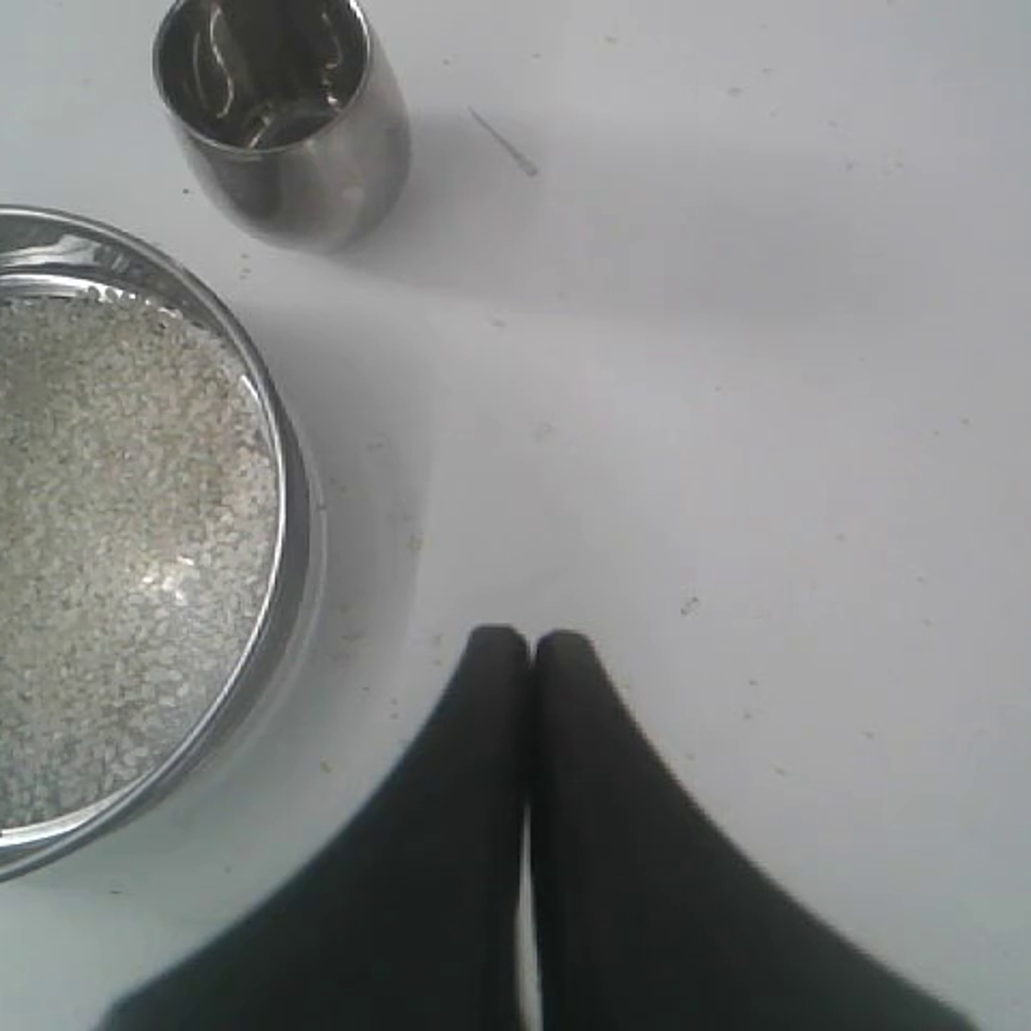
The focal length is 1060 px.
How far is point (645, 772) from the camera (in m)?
0.088
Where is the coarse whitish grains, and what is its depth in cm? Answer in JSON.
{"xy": [28, 559], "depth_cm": 38.7}
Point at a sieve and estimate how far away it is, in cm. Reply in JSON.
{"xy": [297, 538], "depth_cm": 36.4}
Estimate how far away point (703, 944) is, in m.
0.064
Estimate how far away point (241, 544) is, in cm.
38.6
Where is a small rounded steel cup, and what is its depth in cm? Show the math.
Position in the image: (282, 108)
Opposite edges: (170, 126), (409, 126)
Apparent size = 409 - 170 = 239 px
Actual size: about 8.7 cm
Distance = focal length * actual size / apparent size = 1060 * 8.7 / 239 = 38.6 cm
